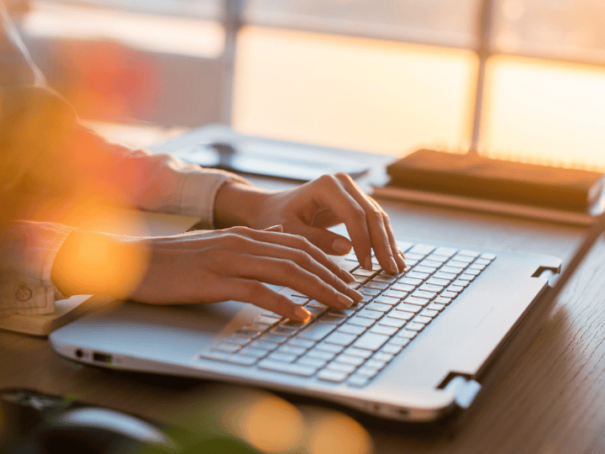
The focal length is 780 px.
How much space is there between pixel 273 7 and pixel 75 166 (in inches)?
133

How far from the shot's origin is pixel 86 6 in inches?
188

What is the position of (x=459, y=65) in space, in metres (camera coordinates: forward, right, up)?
(3.87, 0.78, 0.81)

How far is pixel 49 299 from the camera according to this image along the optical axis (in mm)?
719

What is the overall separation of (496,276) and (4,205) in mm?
650

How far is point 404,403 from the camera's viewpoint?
0.53 m

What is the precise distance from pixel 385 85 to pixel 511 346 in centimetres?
360

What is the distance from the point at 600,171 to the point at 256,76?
3.38 metres

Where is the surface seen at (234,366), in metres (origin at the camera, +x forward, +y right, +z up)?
(0.57, -0.05, -0.10)

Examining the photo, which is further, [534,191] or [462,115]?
[462,115]

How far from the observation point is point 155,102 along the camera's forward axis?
15.0 ft

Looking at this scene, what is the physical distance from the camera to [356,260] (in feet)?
2.80

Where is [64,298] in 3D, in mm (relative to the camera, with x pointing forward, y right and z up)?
(741, -222, -67)

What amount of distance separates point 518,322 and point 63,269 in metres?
0.42

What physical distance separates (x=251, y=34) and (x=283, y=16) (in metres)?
0.22

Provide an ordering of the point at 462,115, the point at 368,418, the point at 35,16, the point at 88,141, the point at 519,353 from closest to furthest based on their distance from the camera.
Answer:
the point at 368,418 < the point at 519,353 < the point at 88,141 < the point at 462,115 < the point at 35,16

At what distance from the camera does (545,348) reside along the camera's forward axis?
71cm

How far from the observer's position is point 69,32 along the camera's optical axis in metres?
4.67

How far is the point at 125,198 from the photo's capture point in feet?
3.47

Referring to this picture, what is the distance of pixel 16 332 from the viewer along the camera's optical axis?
2.33ft

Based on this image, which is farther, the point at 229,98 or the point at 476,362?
the point at 229,98

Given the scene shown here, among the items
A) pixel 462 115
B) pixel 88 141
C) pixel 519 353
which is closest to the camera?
pixel 519 353
